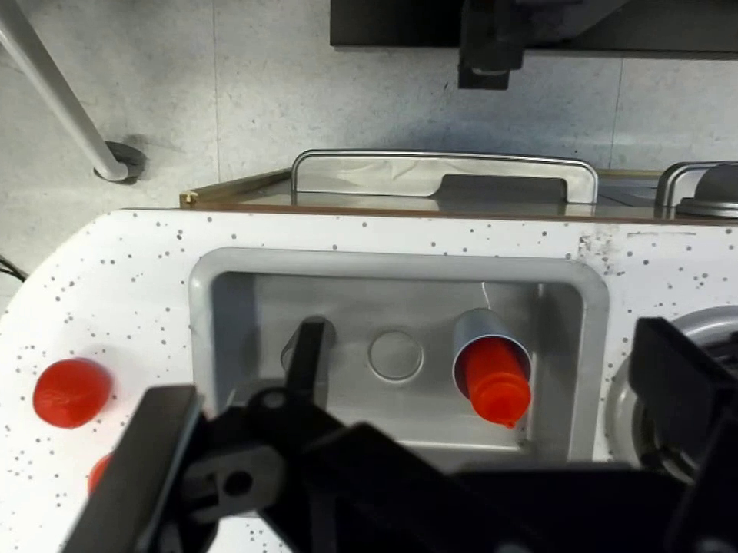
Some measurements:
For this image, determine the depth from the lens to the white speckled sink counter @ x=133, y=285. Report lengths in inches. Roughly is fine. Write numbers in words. Fourteen inches
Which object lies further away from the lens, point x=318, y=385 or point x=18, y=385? Point x=18, y=385
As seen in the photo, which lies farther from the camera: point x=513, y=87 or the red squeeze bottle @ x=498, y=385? Point x=513, y=87
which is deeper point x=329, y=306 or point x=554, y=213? Point x=329, y=306
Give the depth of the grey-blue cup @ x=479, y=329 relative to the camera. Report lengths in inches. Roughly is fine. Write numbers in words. Fourteen inches
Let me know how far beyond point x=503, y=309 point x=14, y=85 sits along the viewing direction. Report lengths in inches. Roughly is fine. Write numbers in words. Twenty-one inches
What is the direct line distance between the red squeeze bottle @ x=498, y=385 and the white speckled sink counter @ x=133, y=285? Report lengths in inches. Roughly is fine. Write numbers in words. Nine inches
